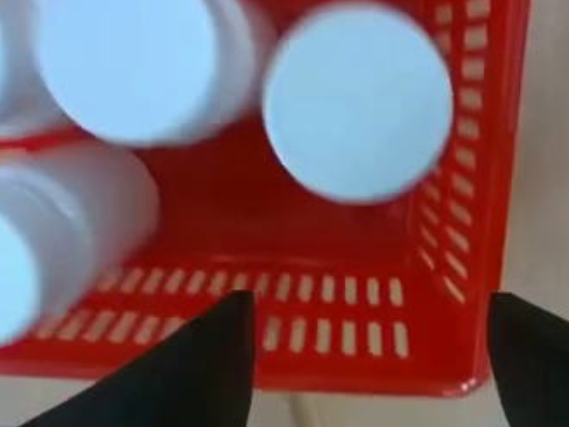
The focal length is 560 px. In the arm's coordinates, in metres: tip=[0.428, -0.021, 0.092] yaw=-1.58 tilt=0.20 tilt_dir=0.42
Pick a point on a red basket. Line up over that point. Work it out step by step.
Red basket: at (373, 276)
Where the gripper would land: (373, 235)
Gap right in the picture ≈ 0.000 m
Gap up in the picture ≈ -0.013 m
Picture right, in the arm's axes = (cos(yaw), sin(yaw)) = (cos(-1.58), sin(-1.58)) = (-0.009, -1.000)
Picture up, in the arm's axes = (-sin(yaw), cos(yaw)) = (1.000, -0.009)
Move = gap right × picture right + gap up × picture up = 0.000 × (-0.009, -1.000) + (-0.013) × (1.000, -0.009) = (-0.013, 0.000) m
New position = tip + move = (0.428, -0.021) + (-0.013, 0.000) = (0.415, -0.021) m
Distance to move = √((-0.013)² + 0.000²) = 0.013 m
Lined up before the move (within 0.02 m)? 0.013 < 0.02, so yes
